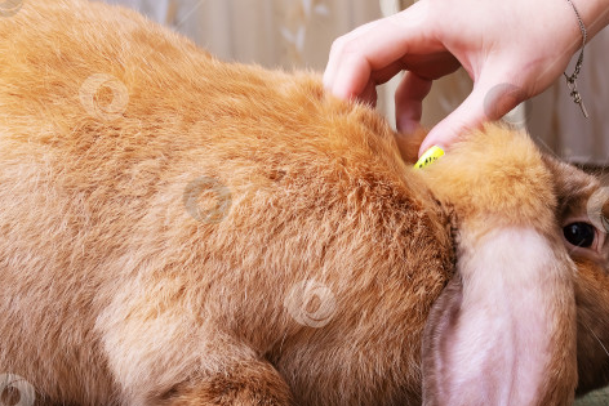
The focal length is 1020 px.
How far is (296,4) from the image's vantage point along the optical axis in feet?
14.1

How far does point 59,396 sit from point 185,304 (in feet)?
0.68

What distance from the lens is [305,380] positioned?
39.4 inches

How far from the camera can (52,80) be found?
41.4 inches

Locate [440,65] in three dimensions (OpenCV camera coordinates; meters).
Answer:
(0.18, -0.18, 1.32)

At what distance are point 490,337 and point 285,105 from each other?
0.33 meters

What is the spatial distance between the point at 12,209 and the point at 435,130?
453 millimetres

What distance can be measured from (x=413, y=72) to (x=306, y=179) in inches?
15.3

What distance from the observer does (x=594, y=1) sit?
3.98 feet

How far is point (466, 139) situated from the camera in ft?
3.57

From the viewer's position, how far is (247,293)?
0.96 meters

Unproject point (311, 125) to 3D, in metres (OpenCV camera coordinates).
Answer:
(0.01, -0.08, 1.05)

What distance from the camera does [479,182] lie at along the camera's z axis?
1.03 m

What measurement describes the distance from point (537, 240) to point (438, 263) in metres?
0.10

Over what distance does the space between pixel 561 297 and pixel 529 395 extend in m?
0.10

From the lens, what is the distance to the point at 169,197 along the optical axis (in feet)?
3.22

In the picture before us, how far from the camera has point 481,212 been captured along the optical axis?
3.30 feet

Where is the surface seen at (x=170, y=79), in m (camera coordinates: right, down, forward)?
(-0.14, -0.13, 1.07)
